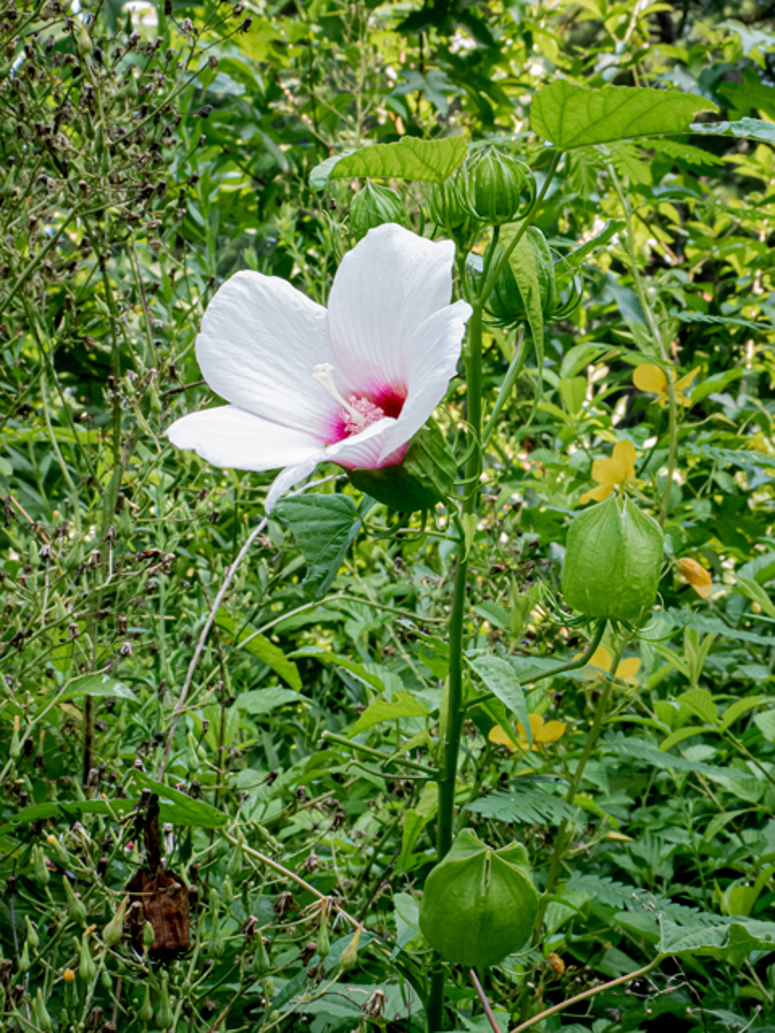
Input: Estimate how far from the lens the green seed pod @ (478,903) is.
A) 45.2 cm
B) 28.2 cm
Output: A)
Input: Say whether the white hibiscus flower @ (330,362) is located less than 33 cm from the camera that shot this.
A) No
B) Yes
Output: A)
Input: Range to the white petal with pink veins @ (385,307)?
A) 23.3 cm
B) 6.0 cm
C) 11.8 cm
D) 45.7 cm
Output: D)
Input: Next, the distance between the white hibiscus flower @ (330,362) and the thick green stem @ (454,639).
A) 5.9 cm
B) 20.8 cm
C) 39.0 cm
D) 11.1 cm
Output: D)
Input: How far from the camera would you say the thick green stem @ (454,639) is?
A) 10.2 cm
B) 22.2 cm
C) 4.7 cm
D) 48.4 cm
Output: D)
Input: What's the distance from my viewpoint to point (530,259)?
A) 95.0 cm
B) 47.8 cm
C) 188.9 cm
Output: B)
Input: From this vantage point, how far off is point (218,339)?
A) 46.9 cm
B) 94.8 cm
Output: A)
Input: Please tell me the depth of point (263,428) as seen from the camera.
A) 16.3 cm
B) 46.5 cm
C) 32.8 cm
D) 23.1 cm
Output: B)
